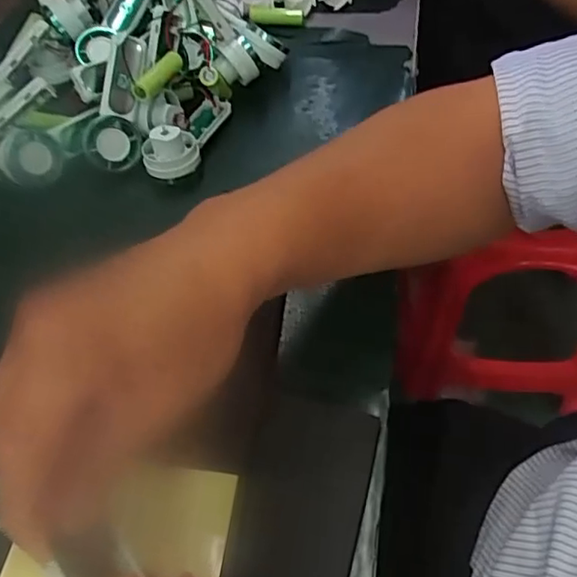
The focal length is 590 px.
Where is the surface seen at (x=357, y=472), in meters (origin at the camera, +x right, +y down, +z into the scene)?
(0.035, 0.093, 0.300)

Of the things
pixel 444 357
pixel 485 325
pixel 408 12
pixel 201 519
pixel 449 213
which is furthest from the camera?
pixel 485 325

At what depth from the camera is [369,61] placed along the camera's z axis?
1.653 feet

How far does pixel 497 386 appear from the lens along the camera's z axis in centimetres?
101.4

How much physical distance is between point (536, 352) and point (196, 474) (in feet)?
3.490

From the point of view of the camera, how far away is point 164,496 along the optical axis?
0.280 metres

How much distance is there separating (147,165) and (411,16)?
0.965ft

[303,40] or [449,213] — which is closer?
[449,213]

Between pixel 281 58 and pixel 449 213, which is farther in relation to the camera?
pixel 281 58

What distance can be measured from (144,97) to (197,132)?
1.94 inches

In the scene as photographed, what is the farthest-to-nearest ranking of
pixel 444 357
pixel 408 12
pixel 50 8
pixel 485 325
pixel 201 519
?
pixel 485 325, pixel 444 357, pixel 408 12, pixel 50 8, pixel 201 519

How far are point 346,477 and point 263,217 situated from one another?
14.2 cm

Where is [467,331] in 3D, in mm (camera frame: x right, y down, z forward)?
(349, 84, 1157)

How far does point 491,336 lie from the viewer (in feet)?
3.831

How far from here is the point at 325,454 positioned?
30.4 centimetres

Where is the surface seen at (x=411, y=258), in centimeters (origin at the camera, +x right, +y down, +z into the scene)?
(6.7, -1.6, 32.3)

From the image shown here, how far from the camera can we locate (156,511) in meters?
0.275

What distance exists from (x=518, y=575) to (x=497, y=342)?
2.957 feet

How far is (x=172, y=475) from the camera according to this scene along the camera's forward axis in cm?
28.6

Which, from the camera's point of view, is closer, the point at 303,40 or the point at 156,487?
the point at 156,487

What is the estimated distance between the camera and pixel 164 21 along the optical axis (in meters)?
0.420

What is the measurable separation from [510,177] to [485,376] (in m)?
0.755

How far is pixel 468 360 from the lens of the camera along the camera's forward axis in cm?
99.5
